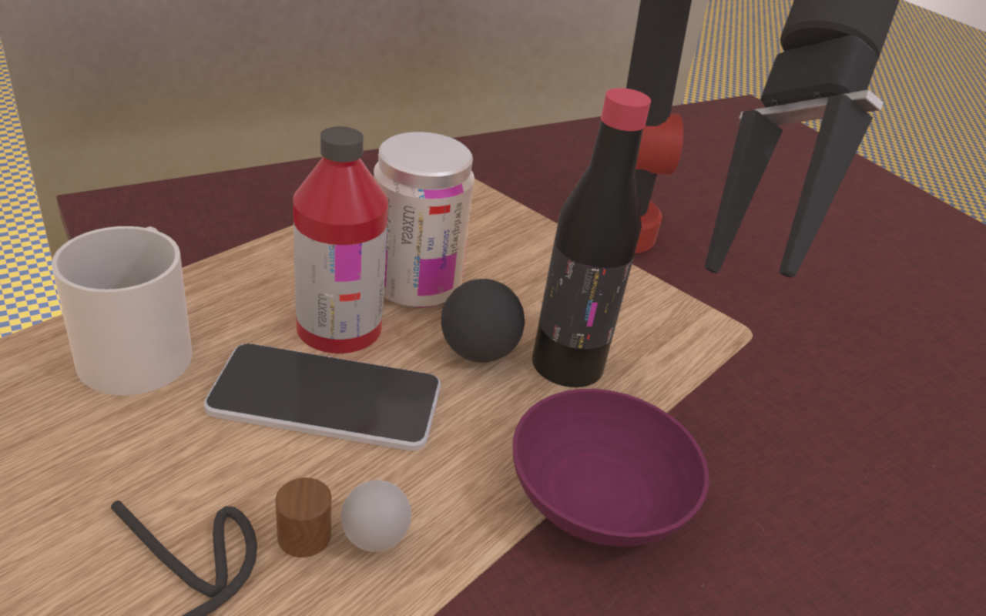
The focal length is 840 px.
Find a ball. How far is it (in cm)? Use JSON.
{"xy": [482, 320], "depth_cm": 63.1}
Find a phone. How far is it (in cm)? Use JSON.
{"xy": [325, 396], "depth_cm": 61.0}
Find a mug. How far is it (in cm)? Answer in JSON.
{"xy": [128, 320], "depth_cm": 56.3}
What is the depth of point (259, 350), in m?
0.642
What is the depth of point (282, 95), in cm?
101.3
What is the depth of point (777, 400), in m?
0.682
